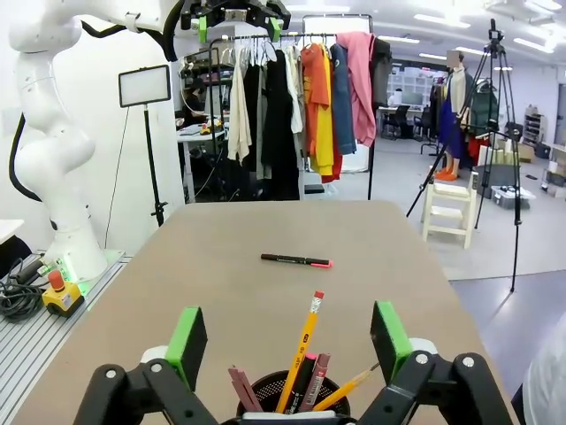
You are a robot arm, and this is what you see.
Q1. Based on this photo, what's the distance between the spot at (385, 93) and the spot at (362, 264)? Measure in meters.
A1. 1.55

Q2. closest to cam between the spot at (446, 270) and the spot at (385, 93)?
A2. spot at (385, 93)

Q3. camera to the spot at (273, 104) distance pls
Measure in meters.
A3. 1.72

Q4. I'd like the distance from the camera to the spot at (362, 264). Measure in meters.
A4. 0.57

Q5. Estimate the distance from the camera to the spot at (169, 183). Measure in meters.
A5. 1.86

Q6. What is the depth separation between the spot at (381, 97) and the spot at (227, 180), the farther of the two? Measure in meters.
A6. 1.44

